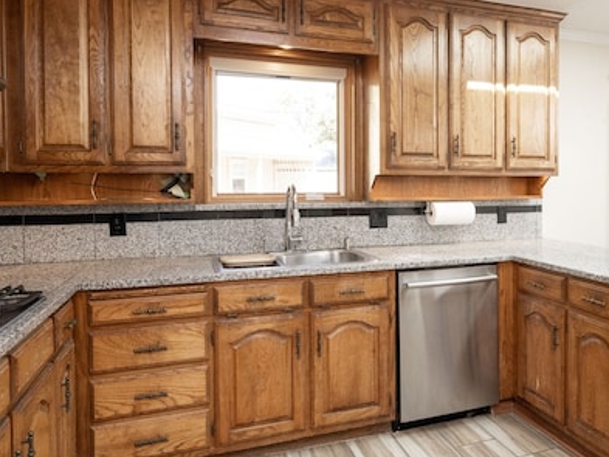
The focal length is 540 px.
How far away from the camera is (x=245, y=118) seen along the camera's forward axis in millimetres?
3140

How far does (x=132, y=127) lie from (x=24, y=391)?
1.39m

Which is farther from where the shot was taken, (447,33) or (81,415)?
(447,33)

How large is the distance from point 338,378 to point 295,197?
3.36ft

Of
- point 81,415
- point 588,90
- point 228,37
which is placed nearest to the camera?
point 81,415

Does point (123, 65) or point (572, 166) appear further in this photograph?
point (572, 166)

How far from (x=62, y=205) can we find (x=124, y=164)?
0.41 meters

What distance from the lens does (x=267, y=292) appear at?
249 centimetres

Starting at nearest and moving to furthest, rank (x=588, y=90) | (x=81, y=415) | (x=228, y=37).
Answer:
(x=81, y=415)
(x=228, y=37)
(x=588, y=90)

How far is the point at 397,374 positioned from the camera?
2.68 metres

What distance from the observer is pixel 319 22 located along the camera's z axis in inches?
113

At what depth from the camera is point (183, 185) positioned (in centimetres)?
293

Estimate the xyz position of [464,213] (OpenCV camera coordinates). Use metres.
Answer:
(0.98, -0.10, 3.20)

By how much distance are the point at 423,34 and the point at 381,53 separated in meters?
0.29

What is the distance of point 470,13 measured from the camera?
10.2 ft

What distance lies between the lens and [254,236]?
307 cm

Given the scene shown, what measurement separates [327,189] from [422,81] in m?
0.84

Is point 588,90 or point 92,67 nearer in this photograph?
point 92,67

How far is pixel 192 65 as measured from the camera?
2.75 metres

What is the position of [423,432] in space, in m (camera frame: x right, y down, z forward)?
(0.62, 1.06, 2.68)

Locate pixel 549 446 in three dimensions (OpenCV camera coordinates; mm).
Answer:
(1187, 1063, 2436)

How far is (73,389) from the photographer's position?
227cm

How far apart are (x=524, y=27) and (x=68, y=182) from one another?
272cm
